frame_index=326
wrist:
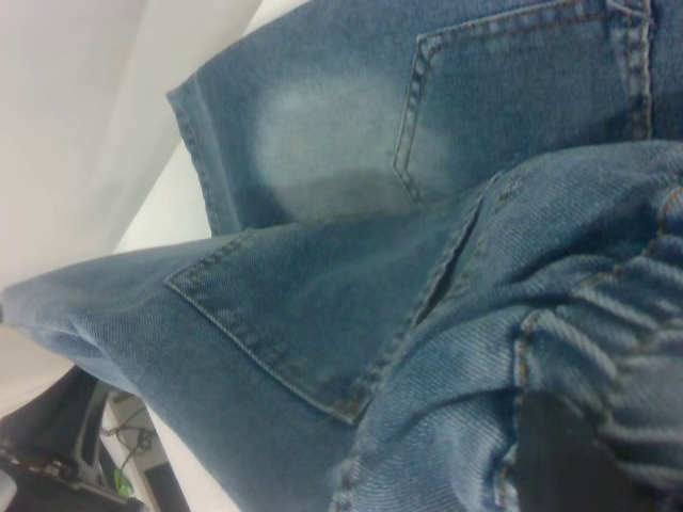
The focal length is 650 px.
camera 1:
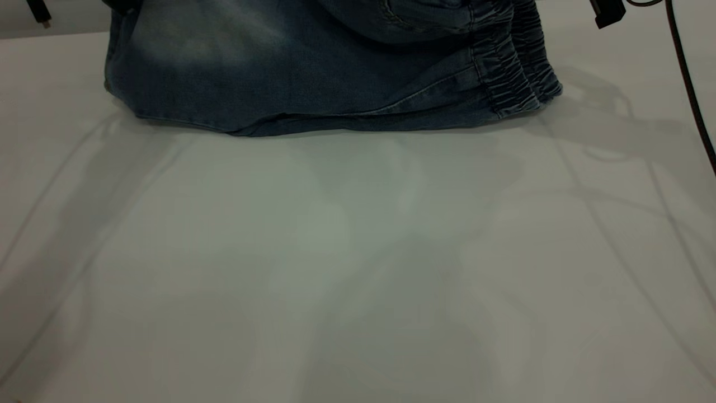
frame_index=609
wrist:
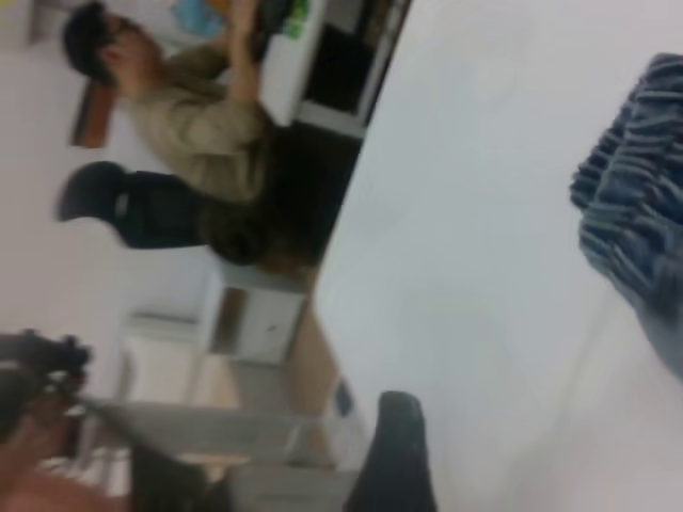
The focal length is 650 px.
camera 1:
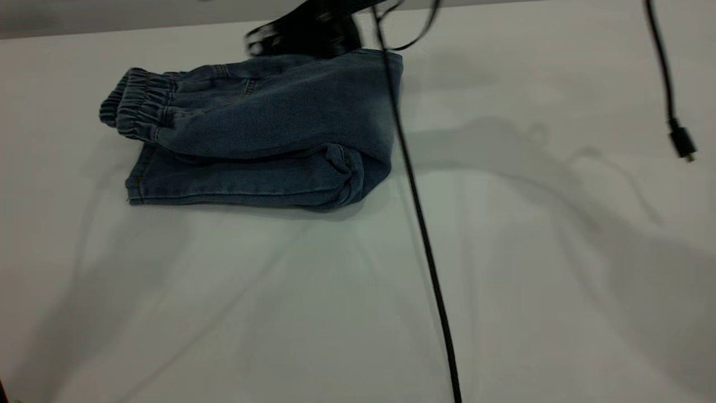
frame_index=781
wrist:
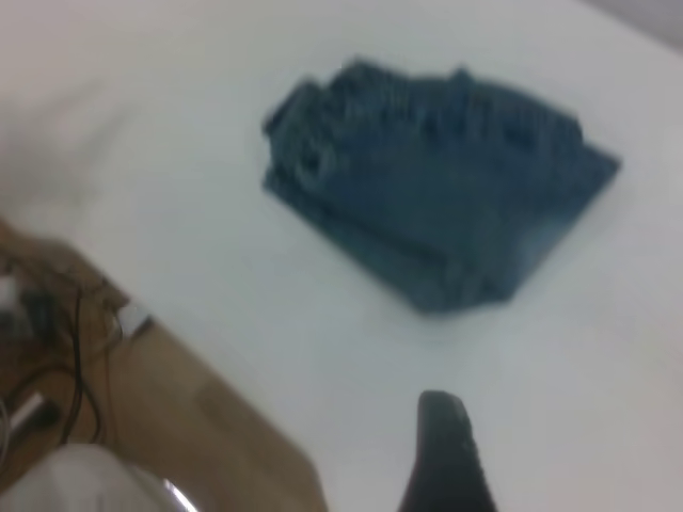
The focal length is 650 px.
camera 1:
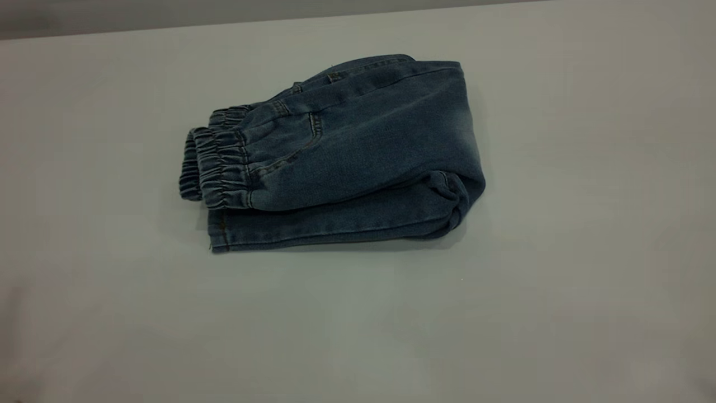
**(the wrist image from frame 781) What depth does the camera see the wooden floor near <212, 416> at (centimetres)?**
Around 51.8 centimeters.

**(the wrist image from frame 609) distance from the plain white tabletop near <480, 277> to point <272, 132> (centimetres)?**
Around 134.9 centimeters.

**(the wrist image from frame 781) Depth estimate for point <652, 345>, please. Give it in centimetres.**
Around 53.3 centimeters.

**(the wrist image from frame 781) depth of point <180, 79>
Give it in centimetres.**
Around 66.7 centimeters.

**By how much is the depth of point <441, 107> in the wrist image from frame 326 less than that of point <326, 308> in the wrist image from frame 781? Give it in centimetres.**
28.7 centimeters.

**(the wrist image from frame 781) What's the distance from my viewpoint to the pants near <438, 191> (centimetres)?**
Around 58.6 centimeters.

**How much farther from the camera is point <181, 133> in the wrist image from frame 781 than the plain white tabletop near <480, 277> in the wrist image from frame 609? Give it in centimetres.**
19.3 centimeters.

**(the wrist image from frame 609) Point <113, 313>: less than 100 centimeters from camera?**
No.

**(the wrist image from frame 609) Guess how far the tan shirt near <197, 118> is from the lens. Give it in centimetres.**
Around 166.6 centimeters.

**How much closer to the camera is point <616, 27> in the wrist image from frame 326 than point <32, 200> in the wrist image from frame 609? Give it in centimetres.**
233.4 centimeters.

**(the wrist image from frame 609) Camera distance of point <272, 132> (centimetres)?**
Around 172.2 centimeters.

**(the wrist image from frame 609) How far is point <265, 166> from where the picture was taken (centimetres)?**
Around 176.1 centimeters.

